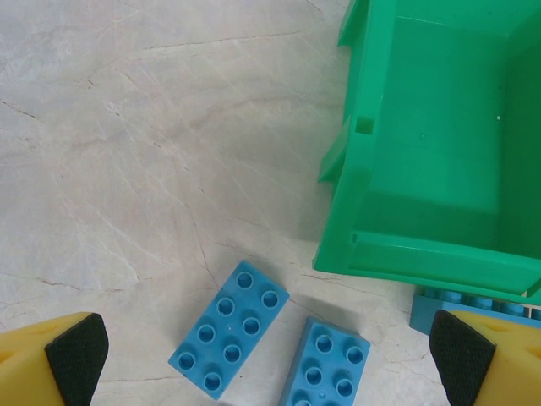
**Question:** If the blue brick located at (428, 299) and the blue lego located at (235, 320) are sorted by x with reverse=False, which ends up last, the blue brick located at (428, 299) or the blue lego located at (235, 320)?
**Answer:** the blue brick

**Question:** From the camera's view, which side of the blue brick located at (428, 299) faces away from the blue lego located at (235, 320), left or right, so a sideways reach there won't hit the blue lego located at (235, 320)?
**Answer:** right

